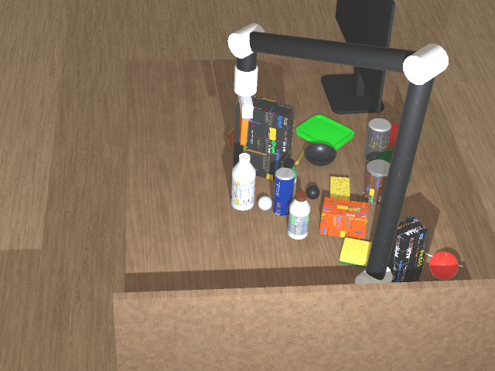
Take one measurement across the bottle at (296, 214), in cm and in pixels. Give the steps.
Real span ≈ 5.0 cm
Opposite edges: (289, 214), (309, 216)
Apparent span = sqrt((309 - 289)^2 + (216 - 214)^2) = 20 px
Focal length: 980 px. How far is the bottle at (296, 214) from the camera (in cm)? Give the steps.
Depth = focal length * real span / apparent span = 980 * 5.0 / 20 = 245.0 cm
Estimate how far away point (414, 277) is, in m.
2.420
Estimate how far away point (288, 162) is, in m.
2.662
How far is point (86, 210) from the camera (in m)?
3.747
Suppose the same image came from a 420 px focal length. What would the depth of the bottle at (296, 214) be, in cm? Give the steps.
Depth = focal length * real span / apparent span = 420 * 5.0 / 20 = 105.0 cm
